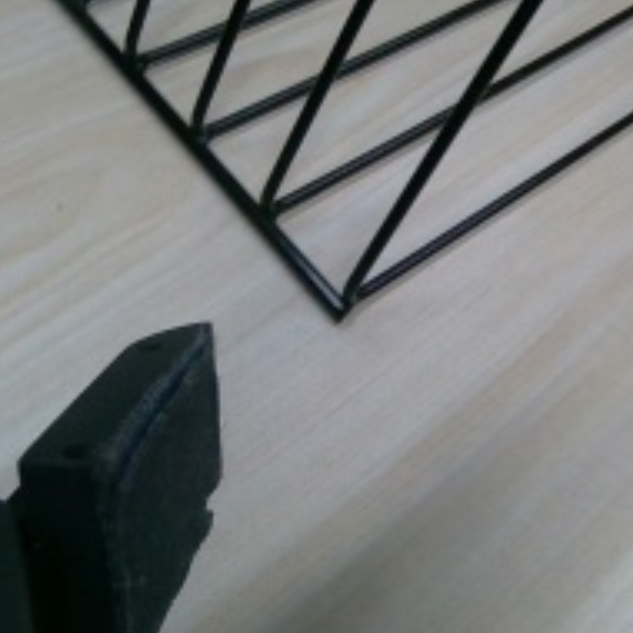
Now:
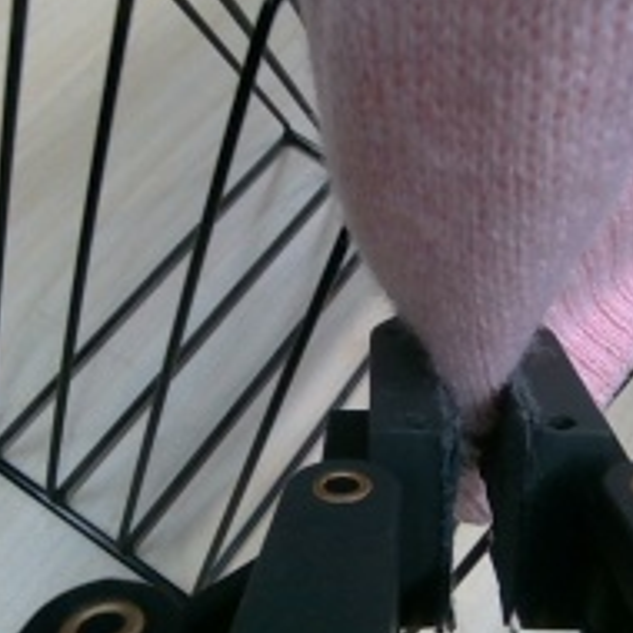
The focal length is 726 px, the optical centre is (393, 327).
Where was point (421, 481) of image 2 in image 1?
on the gripper
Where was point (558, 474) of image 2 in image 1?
on the gripper
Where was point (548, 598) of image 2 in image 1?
on the gripper
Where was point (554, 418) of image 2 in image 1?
on the gripper
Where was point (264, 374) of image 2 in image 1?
out of view
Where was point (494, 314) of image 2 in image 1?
out of view
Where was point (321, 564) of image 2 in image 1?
on the gripper
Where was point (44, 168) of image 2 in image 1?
out of view
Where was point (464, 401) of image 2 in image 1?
moved
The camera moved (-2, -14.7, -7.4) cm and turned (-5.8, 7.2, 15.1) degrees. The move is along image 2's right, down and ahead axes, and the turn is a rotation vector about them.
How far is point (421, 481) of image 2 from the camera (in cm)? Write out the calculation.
In image 1: it moves with the camera, so can't triangulate
Estimated depth ≈ 8.1 cm
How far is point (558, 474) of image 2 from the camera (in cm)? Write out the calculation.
In image 1: it moves with the camera, so can't triangulate
Estimated depth ≈ 7.8 cm
